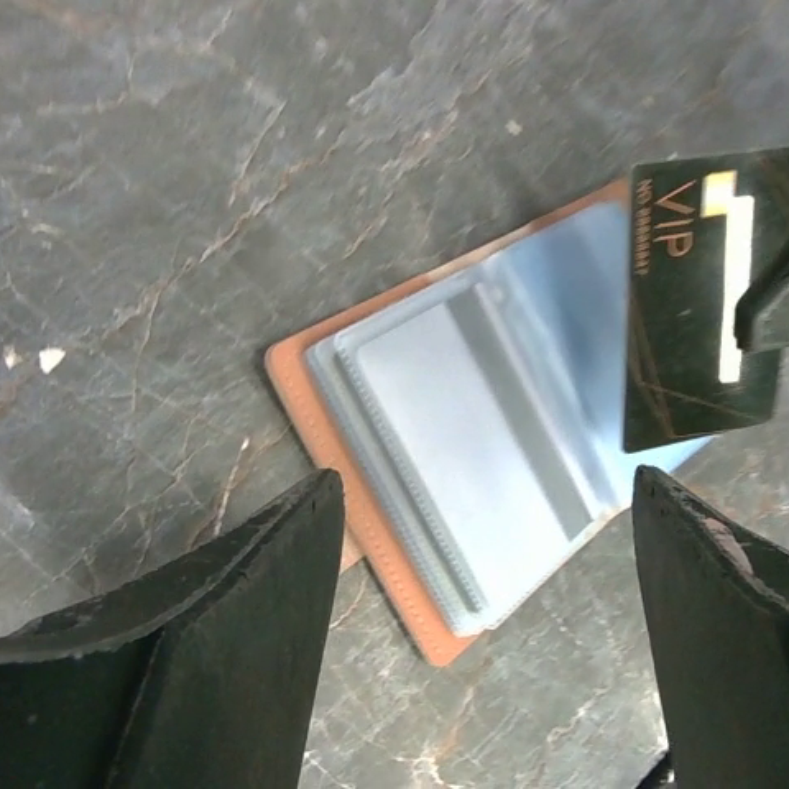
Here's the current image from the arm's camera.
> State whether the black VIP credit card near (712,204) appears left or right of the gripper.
Right
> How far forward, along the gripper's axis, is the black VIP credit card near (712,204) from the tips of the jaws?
Roughly 0.075 m
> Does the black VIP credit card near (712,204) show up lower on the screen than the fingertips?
No
